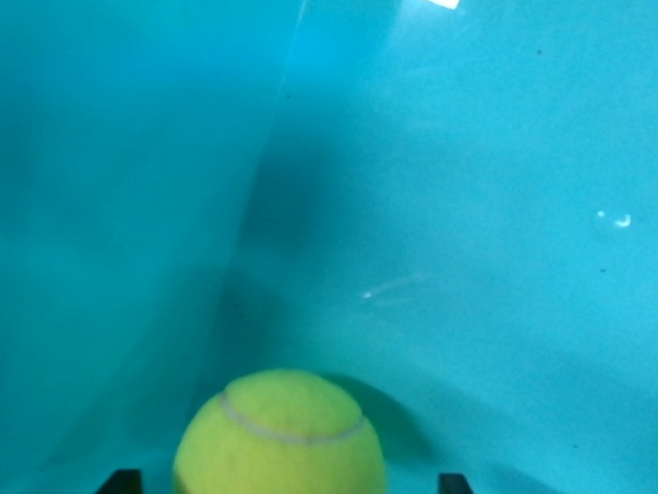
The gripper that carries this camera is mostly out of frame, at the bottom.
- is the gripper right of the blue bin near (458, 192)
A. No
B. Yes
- A
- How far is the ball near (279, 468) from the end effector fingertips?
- 22 millimetres
